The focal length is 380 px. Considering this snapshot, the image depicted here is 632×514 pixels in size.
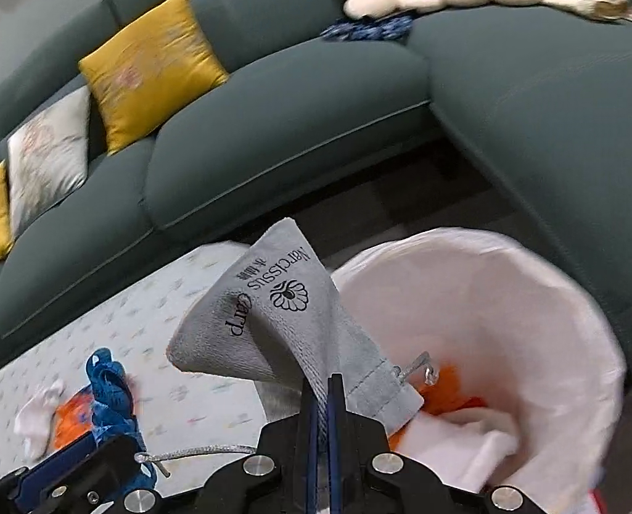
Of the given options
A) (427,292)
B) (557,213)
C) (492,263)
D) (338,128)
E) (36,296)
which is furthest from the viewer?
(36,296)

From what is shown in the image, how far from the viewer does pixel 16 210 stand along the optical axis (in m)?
1.006

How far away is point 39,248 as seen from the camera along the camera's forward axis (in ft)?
2.906

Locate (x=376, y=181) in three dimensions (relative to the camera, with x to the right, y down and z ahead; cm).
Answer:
(17.9, -22.8, 112.3)

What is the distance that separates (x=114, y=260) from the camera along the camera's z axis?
83.9 centimetres

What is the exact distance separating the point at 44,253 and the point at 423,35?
1.133 meters

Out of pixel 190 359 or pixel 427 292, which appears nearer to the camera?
pixel 190 359

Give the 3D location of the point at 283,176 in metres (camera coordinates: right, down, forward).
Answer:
(-0.070, -0.175, 0.813)

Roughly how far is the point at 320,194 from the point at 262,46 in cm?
51.9

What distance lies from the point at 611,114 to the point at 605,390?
0.466m

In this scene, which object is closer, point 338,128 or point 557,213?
point 557,213

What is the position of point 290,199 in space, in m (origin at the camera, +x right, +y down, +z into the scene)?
(-0.061, -0.136, 0.898)

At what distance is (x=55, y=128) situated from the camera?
0.983m

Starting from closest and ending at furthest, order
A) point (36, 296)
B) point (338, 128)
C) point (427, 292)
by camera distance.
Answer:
point (427, 292) < point (338, 128) < point (36, 296)

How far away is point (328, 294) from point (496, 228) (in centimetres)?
86.6

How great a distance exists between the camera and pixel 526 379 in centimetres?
33.8

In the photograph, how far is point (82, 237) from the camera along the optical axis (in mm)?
827

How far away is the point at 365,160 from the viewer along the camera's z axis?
0.864 meters

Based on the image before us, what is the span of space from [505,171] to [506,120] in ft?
0.277

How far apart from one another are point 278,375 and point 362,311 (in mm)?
227

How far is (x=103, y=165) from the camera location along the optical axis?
3.300 feet

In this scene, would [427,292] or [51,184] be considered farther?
[51,184]

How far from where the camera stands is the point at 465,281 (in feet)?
1.077
